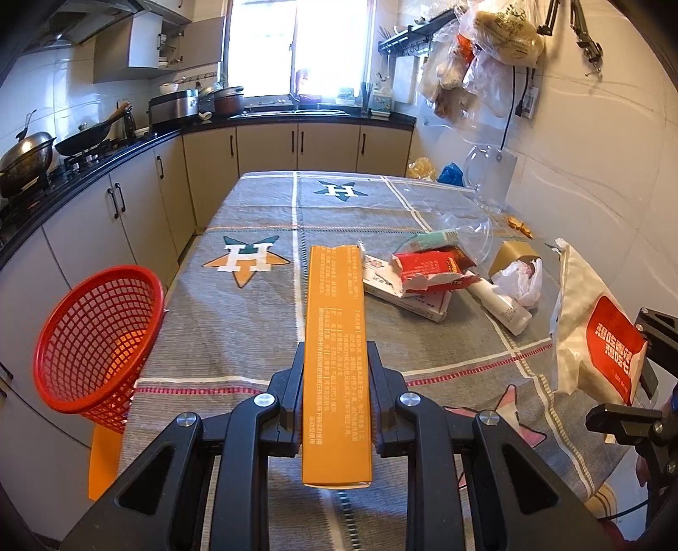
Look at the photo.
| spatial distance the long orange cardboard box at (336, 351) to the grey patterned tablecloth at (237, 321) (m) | 0.155 |
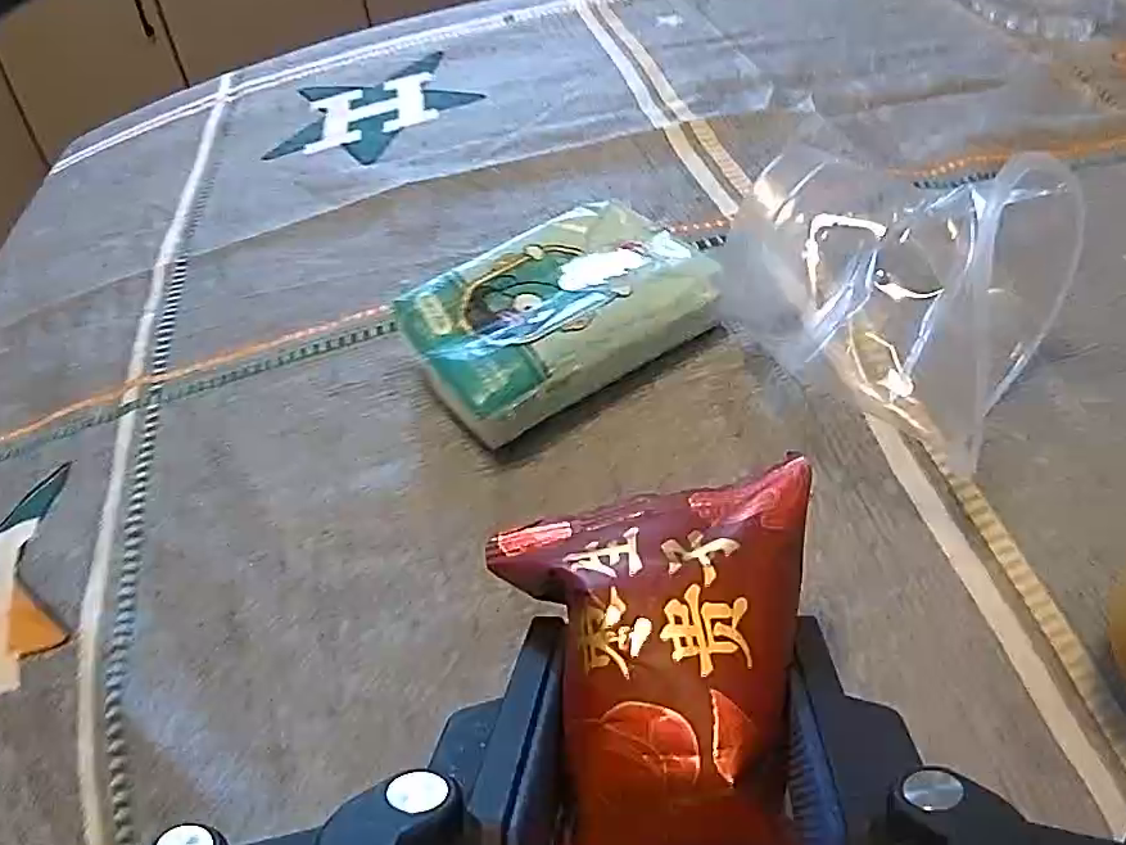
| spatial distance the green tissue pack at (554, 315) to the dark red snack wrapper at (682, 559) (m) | 0.108 |
